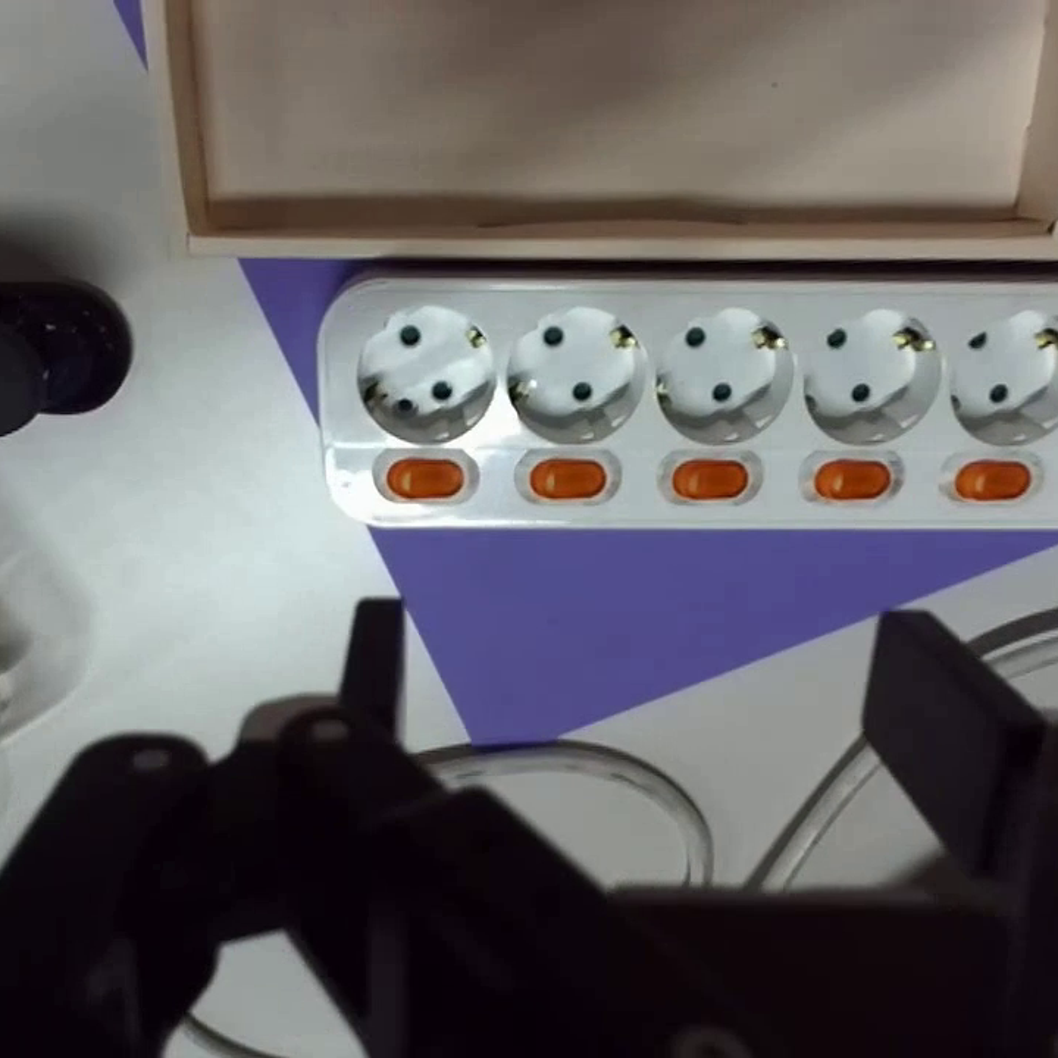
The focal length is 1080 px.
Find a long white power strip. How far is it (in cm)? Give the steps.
Pixel: (700, 401)
Opposite edges: (849, 526), (852, 279)
Size in the image = sqrt((852 - 849)**2 + (526 - 279)**2) = 247 px
Physical size ~ 7.3 cm
Depth = focal length * physical size / size in the image = 1080 * 7.3 / 247 = 31.9 cm
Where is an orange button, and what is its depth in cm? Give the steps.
Pixel: (707, 479)
Opposite edges: (672, 480), (750, 480)
Size in the image = 750 - 672 = 78 px
Physical size ~ 2.3 cm
Depth = focal length * physical size / size in the image = 1080 * 2.3 / 78 = 31.8 cm
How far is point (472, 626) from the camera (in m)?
0.37
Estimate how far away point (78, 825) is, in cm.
10.1
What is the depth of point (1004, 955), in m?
0.09
